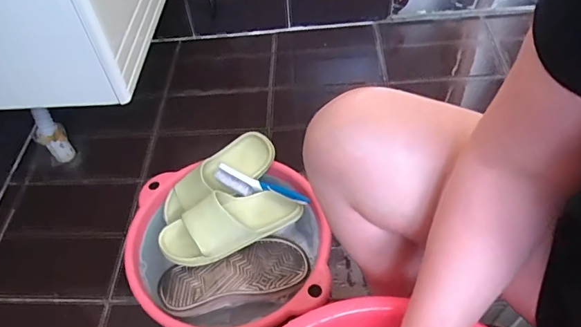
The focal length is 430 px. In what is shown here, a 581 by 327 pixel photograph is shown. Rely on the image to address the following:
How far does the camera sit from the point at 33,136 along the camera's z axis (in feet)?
3.25

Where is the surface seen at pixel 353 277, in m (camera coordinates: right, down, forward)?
(0.122, 0.226, 0.852)

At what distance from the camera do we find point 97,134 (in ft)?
3.57

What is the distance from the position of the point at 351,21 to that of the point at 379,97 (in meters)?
0.96

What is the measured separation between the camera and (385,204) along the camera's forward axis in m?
0.42

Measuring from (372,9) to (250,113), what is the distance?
48.9 centimetres

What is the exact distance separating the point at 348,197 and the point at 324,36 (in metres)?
0.99

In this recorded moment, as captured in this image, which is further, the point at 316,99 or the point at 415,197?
the point at 316,99

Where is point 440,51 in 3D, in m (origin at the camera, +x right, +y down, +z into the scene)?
(0.410, -0.307, 1.243)

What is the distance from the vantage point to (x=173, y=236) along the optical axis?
2.360ft

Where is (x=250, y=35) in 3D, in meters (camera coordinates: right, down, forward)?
(-0.127, -0.400, 1.375)

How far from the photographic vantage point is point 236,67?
4.468 feet

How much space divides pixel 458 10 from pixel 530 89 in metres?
1.14

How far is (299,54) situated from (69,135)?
68.1 cm

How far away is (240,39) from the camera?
1369mm

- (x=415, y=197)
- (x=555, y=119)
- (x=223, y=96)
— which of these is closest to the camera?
(x=555, y=119)

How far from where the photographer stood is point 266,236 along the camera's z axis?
726 mm

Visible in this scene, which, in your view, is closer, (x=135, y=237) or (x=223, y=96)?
(x=135, y=237)

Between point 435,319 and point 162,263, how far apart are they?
0.52 metres

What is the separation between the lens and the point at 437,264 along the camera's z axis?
1.294 feet

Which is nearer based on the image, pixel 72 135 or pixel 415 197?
pixel 415 197

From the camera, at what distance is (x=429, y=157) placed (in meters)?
0.43

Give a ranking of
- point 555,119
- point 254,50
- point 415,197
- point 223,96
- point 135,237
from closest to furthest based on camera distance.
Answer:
1. point 555,119
2. point 415,197
3. point 135,237
4. point 223,96
5. point 254,50
